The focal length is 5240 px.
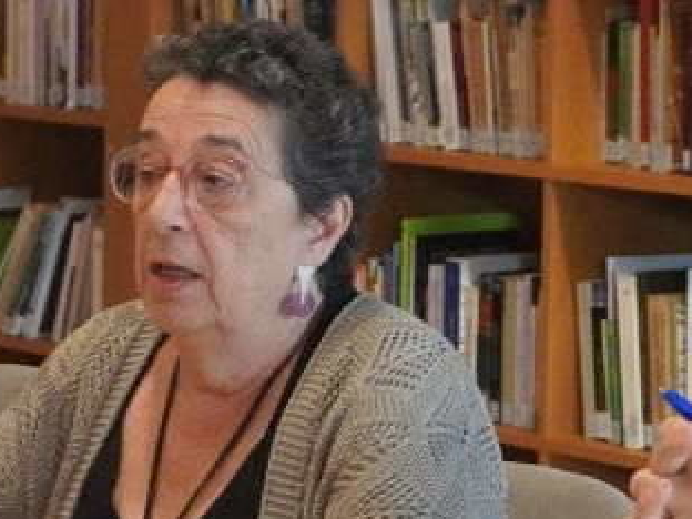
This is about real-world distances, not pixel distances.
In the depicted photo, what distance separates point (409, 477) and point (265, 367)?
1.28 feet

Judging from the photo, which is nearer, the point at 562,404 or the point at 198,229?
the point at 198,229

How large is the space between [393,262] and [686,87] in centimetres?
93

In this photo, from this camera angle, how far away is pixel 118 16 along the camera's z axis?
915cm

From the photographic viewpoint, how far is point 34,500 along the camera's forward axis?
5117 millimetres

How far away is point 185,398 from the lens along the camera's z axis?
5.01 metres

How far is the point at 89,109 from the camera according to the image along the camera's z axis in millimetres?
9325

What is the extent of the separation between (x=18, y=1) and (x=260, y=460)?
4.81 metres

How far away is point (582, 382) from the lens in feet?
26.1

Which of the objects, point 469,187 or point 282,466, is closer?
point 282,466

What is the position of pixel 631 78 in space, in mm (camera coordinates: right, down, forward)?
(422, -267, 7777)

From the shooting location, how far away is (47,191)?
10114 mm

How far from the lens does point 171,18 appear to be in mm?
9020

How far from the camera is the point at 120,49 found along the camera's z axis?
916 cm

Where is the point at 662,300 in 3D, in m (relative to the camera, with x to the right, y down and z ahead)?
(0.46, 0.06, 7.68)

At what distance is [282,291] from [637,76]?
2.91 m

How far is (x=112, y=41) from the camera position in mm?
9186

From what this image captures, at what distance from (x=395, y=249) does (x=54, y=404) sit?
3256 mm

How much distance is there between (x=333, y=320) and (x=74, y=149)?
205 inches

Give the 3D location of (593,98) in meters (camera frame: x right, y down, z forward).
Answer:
(0.37, -0.24, 7.91)
